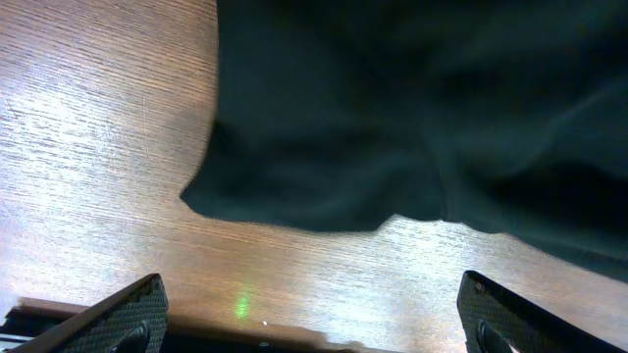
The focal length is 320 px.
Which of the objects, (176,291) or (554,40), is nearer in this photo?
(554,40)

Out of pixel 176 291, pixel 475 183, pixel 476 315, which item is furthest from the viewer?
pixel 176 291

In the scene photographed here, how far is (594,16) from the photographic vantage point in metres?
0.14

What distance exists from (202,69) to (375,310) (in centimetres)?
24.3

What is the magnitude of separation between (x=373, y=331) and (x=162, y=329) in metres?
0.26

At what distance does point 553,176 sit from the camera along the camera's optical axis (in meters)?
0.20

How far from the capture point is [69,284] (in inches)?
10.14

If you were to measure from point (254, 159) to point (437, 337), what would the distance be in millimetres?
269

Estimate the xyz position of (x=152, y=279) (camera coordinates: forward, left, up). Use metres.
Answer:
(0.088, 0.045, -0.029)

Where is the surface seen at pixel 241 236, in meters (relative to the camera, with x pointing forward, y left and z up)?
(0.228, 0.053, -0.043)

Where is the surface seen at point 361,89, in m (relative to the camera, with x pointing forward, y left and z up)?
(0.164, -0.024, 0.045)

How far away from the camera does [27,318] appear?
27.7 cm

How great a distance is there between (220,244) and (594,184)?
0.25 m

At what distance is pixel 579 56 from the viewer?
0.512 ft

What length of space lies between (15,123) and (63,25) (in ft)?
0.23

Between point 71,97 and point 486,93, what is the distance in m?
0.22

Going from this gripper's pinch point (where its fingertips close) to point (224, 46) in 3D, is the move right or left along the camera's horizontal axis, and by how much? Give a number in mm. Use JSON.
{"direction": "left", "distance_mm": 42}

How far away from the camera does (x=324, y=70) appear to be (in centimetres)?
15.7

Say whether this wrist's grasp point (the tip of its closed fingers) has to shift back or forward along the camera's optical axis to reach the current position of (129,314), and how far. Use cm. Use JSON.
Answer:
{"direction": "back", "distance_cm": 1.9}

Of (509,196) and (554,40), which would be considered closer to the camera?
(554,40)

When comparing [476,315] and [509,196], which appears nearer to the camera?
[476,315]

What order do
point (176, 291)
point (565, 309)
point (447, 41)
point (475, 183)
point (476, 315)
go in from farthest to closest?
point (565, 309) → point (176, 291) → point (475, 183) → point (447, 41) → point (476, 315)

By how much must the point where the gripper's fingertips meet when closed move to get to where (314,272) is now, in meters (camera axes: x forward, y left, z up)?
(0.158, 0.000, -0.042)

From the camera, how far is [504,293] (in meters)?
0.08

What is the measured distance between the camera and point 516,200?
0.20m

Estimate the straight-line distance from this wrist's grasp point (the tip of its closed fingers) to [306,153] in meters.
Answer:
0.10

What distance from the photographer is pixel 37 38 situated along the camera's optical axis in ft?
0.49
